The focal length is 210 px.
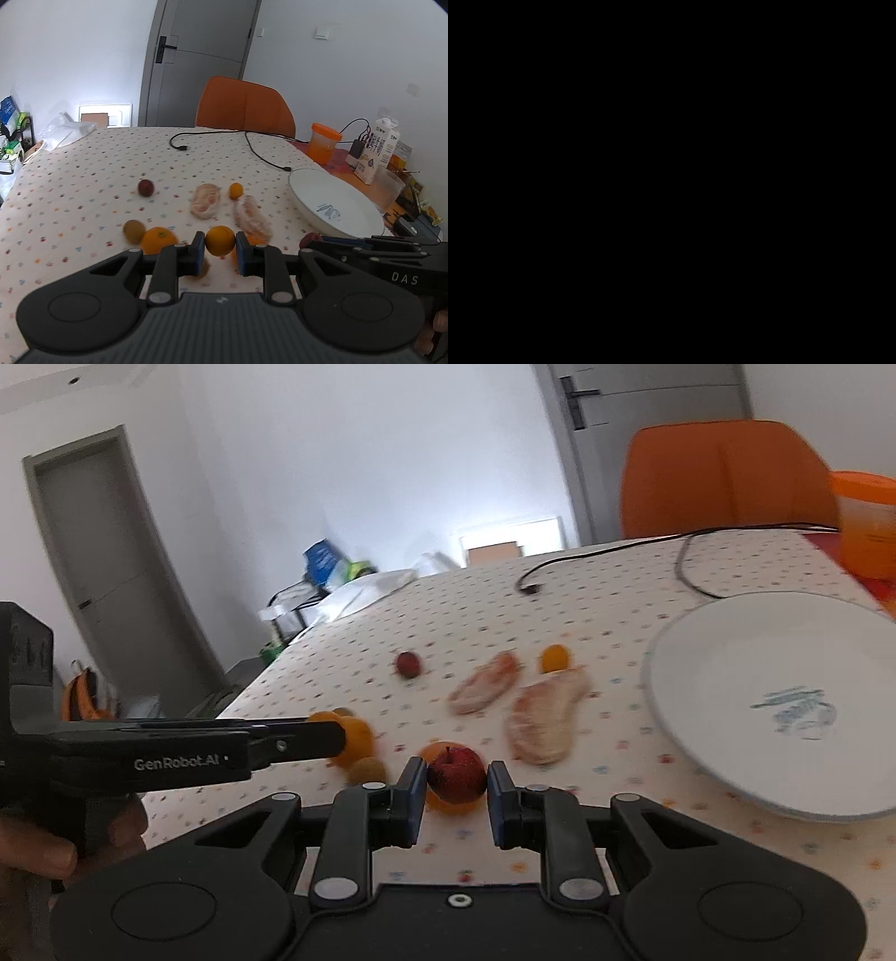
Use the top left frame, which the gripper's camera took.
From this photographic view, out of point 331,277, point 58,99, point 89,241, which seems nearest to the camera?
point 331,277

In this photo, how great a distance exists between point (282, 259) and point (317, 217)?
0.687 feet

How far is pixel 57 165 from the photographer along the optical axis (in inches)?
11.50

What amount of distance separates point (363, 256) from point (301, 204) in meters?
0.176

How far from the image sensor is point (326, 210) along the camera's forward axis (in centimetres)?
34.9

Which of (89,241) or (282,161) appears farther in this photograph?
(282,161)

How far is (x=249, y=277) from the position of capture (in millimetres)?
209

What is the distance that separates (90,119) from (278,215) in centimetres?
166.6

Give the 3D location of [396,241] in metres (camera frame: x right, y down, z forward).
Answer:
(0.176, 0.055, 0.149)

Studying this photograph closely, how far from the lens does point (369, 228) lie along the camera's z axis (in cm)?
30.1

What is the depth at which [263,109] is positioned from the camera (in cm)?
88.3

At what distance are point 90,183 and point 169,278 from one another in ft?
0.926

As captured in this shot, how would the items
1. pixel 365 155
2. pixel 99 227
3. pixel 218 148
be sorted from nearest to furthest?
pixel 99 227, pixel 218 148, pixel 365 155

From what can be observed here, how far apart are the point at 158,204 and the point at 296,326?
0.259m

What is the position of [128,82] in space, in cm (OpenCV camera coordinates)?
(-75.1, -83.3, 139.6)

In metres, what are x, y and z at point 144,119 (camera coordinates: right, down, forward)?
(-0.659, -0.573, 1.612)

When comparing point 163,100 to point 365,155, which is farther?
point 163,100

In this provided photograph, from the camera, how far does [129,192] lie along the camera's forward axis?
285 mm

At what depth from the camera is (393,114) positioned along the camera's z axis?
651mm

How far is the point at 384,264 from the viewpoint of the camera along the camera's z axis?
95mm

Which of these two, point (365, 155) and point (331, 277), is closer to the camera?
point (331, 277)

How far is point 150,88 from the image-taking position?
1494 millimetres

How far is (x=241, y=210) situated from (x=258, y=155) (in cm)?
26.7
